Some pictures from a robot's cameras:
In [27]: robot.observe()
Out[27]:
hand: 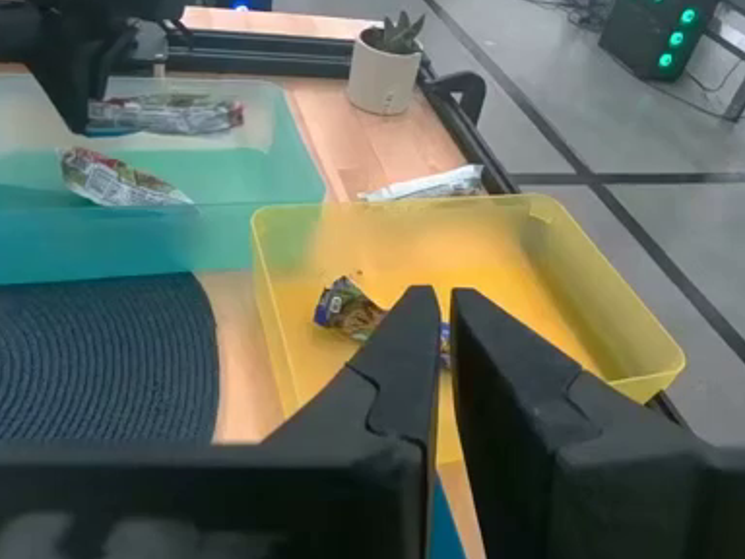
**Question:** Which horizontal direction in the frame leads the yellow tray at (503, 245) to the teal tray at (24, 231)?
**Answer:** left

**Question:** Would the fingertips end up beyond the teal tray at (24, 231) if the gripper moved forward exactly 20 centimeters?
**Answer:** No.

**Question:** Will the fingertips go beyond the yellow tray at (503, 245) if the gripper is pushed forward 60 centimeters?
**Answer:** Yes.

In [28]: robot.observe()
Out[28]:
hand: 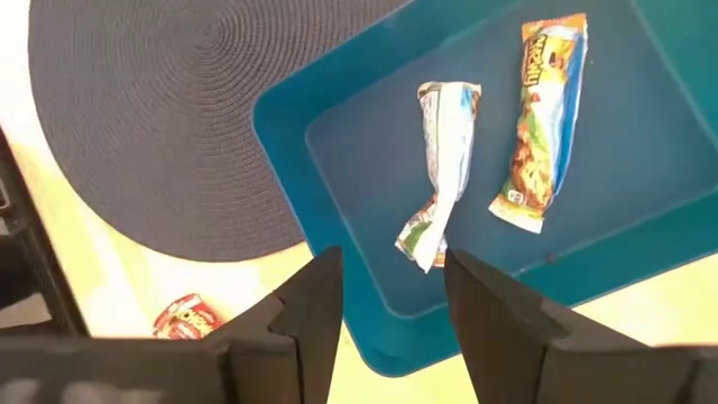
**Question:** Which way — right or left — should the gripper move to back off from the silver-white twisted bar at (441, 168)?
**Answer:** left

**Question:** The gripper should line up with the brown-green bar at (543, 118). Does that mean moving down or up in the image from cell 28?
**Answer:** up

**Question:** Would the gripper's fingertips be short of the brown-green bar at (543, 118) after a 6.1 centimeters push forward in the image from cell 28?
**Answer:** Yes.

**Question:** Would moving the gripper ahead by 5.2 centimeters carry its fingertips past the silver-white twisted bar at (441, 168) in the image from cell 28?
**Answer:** No.

